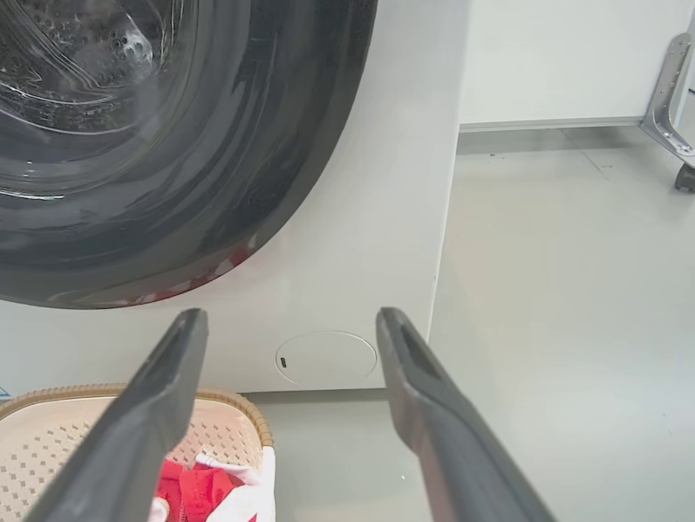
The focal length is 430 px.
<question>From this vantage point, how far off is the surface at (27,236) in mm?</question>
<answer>roughly 324mm</answer>
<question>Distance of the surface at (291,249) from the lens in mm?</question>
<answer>roughly 367mm</answer>
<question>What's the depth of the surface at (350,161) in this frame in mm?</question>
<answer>roughly 324mm</answer>
